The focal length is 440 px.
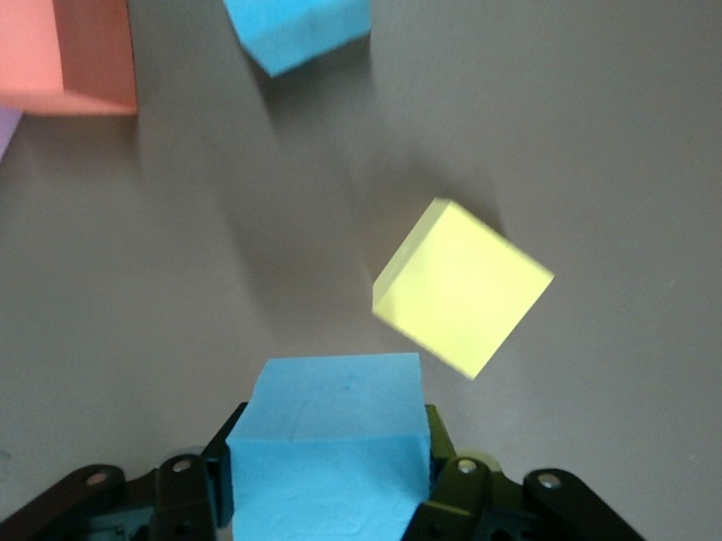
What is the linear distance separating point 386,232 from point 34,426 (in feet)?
0.879

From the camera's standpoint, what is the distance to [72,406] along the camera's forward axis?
0.287 metres

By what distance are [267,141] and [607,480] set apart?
1.012 ft

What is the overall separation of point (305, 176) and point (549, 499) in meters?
0.204

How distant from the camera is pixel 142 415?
287 mm

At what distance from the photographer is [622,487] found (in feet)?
0.955

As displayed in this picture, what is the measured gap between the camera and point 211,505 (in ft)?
0.304

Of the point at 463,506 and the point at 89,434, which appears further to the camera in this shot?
the point at 89,434

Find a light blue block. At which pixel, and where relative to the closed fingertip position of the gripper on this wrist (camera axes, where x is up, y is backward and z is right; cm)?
[327,441], offset (1.6, 4.4, 0.0)

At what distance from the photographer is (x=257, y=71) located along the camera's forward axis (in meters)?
0.242

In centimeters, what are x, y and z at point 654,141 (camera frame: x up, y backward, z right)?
(7.6, -24.6, 16.5)

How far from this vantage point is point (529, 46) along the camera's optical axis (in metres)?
0.237

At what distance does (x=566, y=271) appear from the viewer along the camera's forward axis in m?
0.262

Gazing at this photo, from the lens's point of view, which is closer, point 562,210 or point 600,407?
point 562,210

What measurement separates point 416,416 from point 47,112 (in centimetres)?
25.9

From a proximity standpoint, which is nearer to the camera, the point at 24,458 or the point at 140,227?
the point at 140,227

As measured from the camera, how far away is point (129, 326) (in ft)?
0.899

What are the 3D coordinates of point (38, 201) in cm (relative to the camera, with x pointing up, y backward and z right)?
(4.4, -25.9, -19.5)
